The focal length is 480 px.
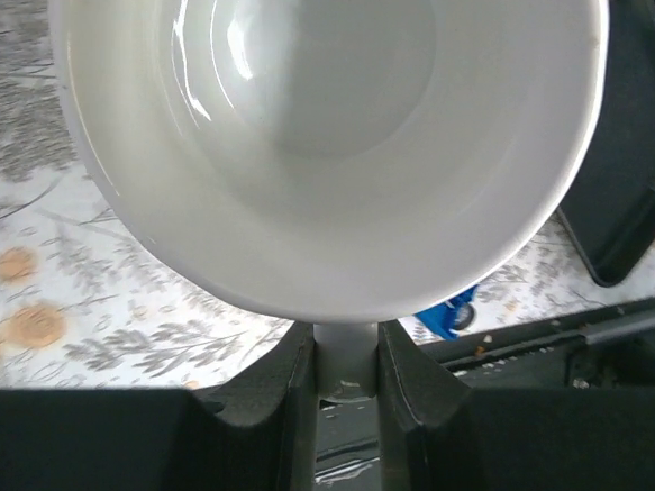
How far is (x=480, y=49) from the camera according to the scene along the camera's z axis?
3.81 inches

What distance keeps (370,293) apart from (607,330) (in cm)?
53.2

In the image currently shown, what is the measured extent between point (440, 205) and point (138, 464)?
8.1cm

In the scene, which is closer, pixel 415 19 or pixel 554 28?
pixel 554 28

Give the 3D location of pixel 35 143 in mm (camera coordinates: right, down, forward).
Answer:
(-163, -57, 279)

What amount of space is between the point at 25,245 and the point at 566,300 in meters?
0.472

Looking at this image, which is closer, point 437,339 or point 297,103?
point 297,103

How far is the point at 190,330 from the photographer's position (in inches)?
13.21

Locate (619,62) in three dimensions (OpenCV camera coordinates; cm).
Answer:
(28.4, -17.8, 44.9)

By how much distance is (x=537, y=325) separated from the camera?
47.9 centimetres

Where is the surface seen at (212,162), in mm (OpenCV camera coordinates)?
(-24, -17, 103)

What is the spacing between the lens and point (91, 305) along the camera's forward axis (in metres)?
0.308

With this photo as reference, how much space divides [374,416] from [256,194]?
0.349 metres

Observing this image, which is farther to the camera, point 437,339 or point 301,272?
point 437,339

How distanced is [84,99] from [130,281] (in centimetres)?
25.1

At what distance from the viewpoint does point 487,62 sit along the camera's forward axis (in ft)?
0.314

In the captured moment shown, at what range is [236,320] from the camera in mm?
347

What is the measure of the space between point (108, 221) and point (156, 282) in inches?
1.89

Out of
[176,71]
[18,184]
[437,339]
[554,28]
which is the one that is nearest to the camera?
[554,28]

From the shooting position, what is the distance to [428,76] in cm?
11.0

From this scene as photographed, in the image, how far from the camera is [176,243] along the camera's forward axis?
8.9 cm

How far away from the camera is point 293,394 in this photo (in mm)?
79

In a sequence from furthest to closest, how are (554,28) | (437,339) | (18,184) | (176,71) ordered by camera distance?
(437,339)
(18,184)
(176,71)
(554,28)
